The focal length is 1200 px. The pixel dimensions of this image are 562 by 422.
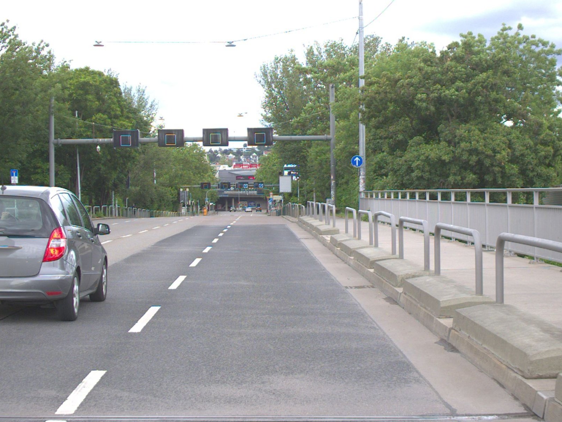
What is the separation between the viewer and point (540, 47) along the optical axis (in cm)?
7365

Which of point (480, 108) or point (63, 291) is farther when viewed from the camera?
point (480, 108)

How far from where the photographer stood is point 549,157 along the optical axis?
49.6 metres

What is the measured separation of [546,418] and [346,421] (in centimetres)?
133

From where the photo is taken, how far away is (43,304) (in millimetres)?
12733

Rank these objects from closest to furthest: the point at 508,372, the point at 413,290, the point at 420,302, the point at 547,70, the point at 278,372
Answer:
the point at 508,372, the point at 278,372, the point at 420,302, the point at 413,290, the point at 547,70

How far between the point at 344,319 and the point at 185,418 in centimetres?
648

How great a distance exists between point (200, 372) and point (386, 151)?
55394mm

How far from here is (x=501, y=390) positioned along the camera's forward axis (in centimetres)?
920

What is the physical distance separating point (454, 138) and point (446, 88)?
213cm

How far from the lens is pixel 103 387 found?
9.37 meters

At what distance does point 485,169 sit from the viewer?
50795 mm

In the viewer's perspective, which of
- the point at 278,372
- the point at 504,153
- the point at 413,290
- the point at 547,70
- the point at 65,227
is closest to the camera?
the point at 278,372

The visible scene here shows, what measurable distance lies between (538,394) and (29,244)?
634cm

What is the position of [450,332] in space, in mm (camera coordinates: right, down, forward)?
(1750, 1240, 12444)

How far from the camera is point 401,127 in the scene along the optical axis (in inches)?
2197

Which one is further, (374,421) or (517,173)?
(517,173)

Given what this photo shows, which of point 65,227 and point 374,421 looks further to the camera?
point 65,227

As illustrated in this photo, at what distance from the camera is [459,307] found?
12786 mm

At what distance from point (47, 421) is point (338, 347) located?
4.32 metres

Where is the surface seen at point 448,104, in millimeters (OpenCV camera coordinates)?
(7704, -4847, 55387)

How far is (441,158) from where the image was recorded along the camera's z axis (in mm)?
49407

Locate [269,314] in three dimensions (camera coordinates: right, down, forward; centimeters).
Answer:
(-14, 128, 1497)
